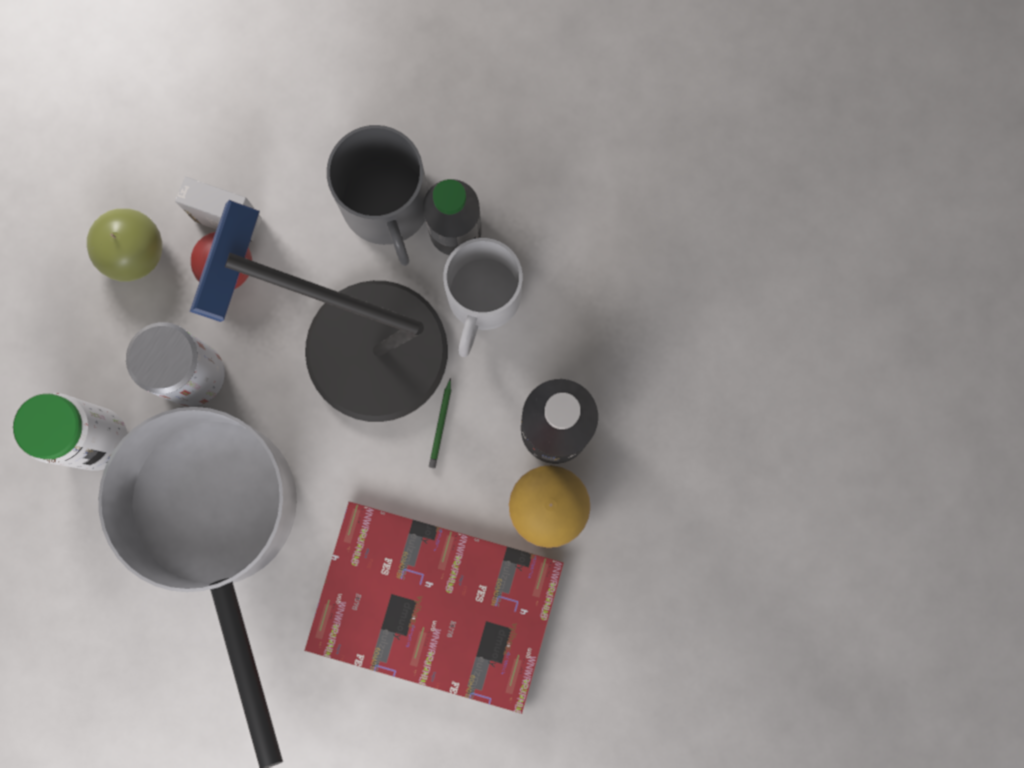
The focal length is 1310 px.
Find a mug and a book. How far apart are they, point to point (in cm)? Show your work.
Mug: pixel (482, 287), depth ≈ 132.4 cm
Book: pixel (434, 607), depth ≈ 126.9 cm
Offset across the image ≈ 31.7 cm
Depth offset = 132.4 − 126.9 = 5.5 cm
Total distance = √(offset across the image² + depth offset²) = √(31.7² + 5.5²) = 32.2 cm
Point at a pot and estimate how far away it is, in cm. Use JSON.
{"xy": [203, 524], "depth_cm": 129.5}
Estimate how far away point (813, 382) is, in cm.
131.7
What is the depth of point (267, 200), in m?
1.339
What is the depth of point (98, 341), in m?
1.321
